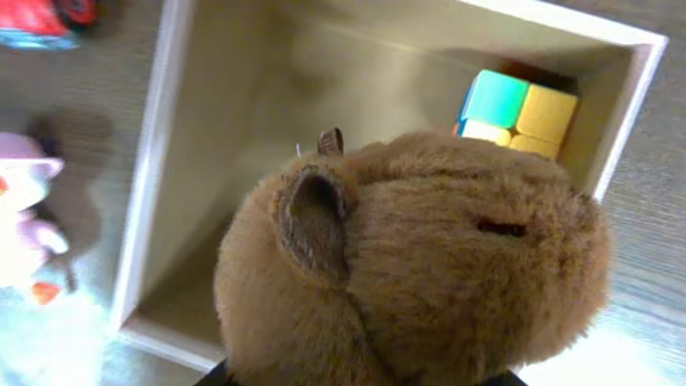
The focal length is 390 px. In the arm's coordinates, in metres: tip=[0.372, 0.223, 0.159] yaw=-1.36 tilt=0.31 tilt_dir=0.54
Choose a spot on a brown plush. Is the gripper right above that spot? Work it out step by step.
Brown plush: pixel (413, 266)
Going straight down, the gripper lands at: (392, 231)
Error right in the image ≈ 0.011 m
Error up in the image ≈ 0.029 m, after correcting for the viewing angle (in raw pixels, the point is below the landing spot)
Image right, in the arm's axes = (cos(yaw), sin(yaw)) = (cos(-1.36), sin(-1.36)) = (0.209, -0.978)
Image up, in the arm's axes = (-sin(yaw), cos(yaw)) = (0.978, 0.209)
Move = error right · image right + error up · image up = 0.011 · (0.209, -0.978) + 0.029 · (0.978, 0.209) = (0.031, -0.005) m
New position = tip + move = (0.372, 0.223) + (0.031, -0.005) = (0.403, 0.218) m
Length of the move = √(0.031² + (-0.005)²) = 0.031 m
Lined up (within 0.02 m)? 0.031 ≥ 0.02, so no
